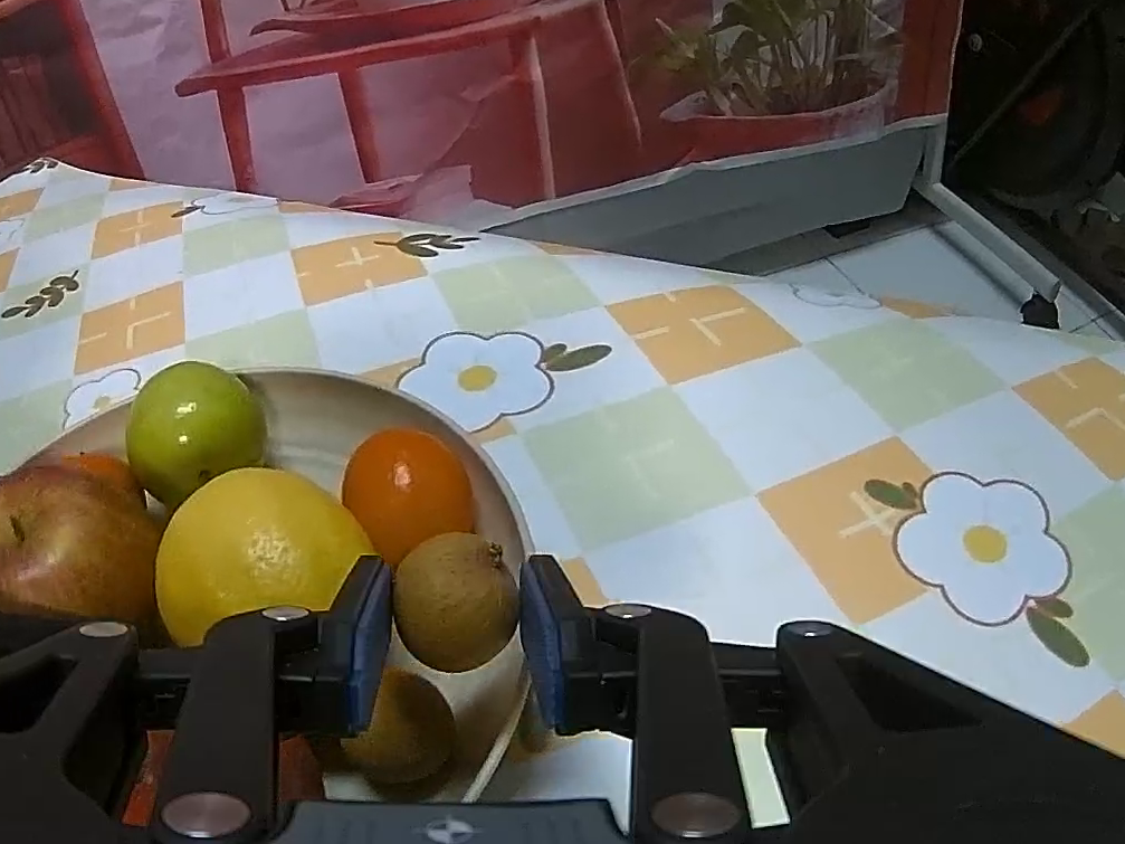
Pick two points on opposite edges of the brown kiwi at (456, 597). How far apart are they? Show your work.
True size ≈ 2.3 cm
Opposite edges: (456, 532), (456, 672)
Size in pixels = 672 − 532 = 140 px
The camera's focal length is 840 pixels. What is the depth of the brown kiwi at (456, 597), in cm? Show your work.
Distance = focal length × true size / size in pixels = 840 × 2.3 / 140 = 13.8 cm
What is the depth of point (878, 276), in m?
1.066
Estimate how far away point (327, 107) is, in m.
0.826
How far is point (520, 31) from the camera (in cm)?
81.7
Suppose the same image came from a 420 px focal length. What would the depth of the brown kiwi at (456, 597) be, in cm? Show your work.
Distance = focal length × true size / size in pixels = 420 × 2.3 / 140 = 6.9 cm
